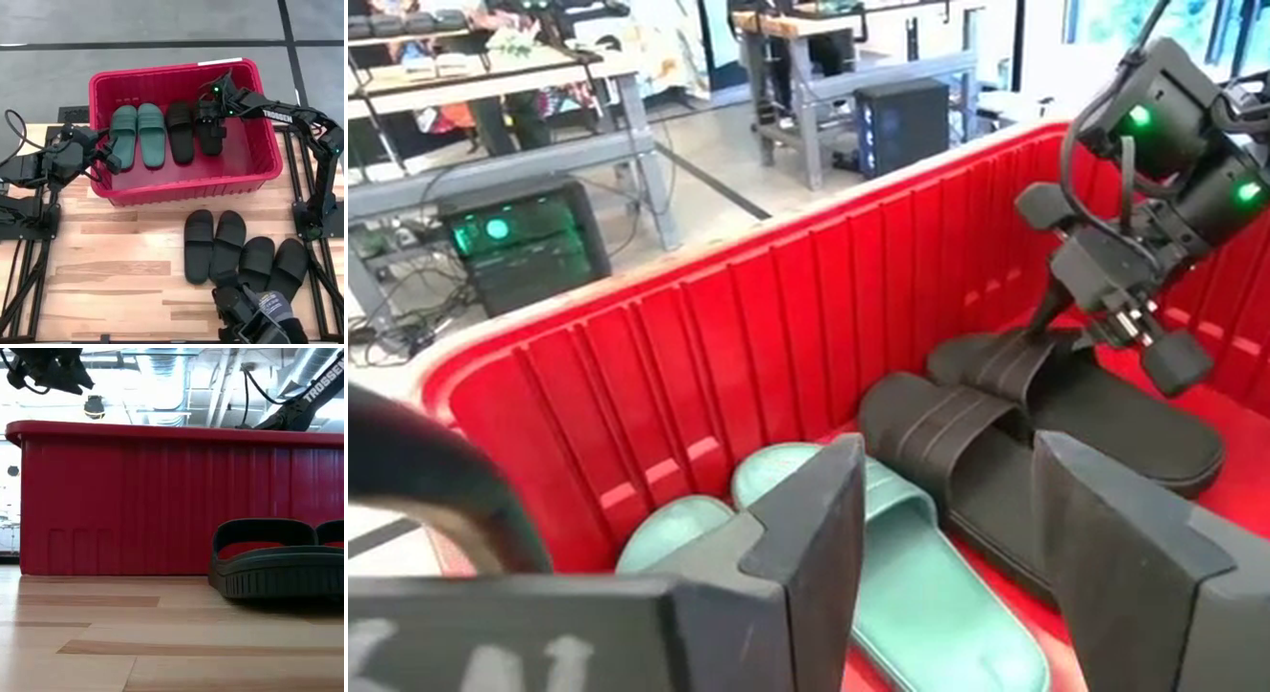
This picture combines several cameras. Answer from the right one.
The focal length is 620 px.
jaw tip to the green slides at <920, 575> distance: 32.2 centimeters
